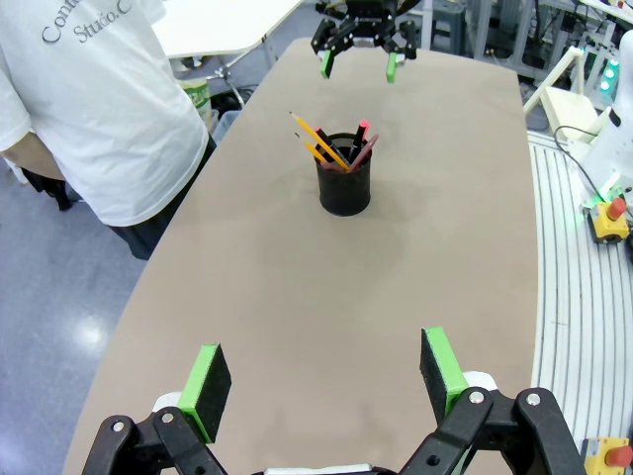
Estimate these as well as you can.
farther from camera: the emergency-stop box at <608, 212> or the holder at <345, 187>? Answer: emergency-stop box
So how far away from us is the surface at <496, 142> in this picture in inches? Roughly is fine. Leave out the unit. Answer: 25
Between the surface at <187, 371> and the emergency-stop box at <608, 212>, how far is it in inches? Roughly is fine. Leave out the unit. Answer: 34
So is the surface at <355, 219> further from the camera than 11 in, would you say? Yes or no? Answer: yes
